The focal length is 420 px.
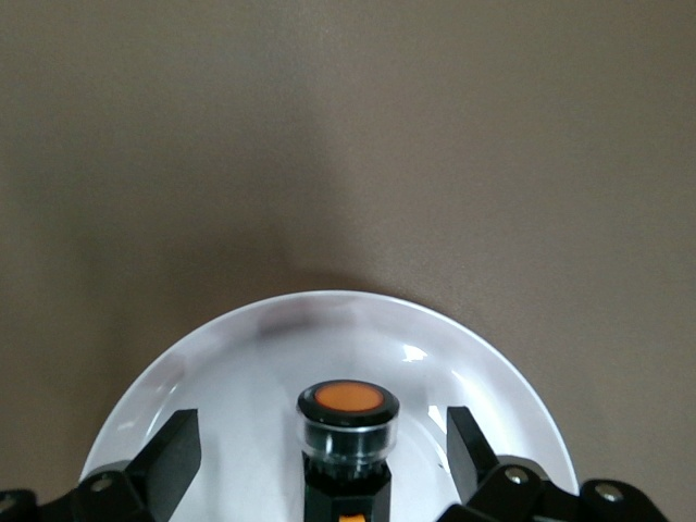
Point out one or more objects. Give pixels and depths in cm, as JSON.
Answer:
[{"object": "orange switch", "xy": [348, 419], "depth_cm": 12.7}]

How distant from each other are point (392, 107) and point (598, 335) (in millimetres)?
128

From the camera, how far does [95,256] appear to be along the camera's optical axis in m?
0.165

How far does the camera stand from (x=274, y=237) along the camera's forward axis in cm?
16.9

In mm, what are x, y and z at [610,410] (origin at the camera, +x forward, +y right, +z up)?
(174, 109, -62)

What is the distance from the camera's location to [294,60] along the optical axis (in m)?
0.171

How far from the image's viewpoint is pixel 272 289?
0.168m

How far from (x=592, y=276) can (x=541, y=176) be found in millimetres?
47

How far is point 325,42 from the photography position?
0.172 meters

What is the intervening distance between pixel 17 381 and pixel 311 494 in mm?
125

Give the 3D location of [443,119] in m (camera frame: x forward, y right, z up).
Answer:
(0.174, 0.038, 0.059)

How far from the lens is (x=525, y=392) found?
0.519 feet

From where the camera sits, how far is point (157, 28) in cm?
16.9

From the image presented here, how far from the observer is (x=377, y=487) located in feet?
0.424

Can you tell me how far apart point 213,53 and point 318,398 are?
0.141 metres
